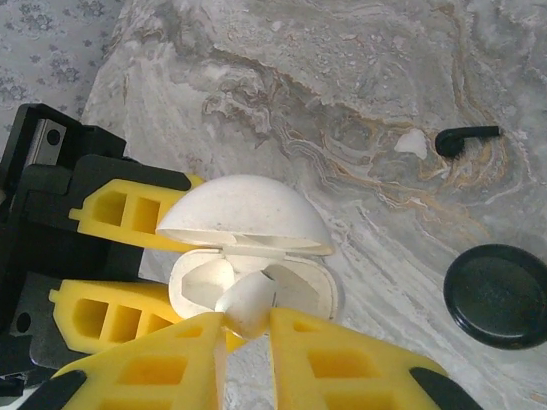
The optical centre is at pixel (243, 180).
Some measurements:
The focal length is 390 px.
Using camera axes x right, y down, z forward, what displacement in cm would take the gripper's fingertips to the lid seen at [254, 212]?
Answer: [0.2, -2.8, 0.0]
Vector, fingertips to the black round disc, camera axes x right, y down, z forward, cm.
Answer: [12.1, 1.9, 8.8]
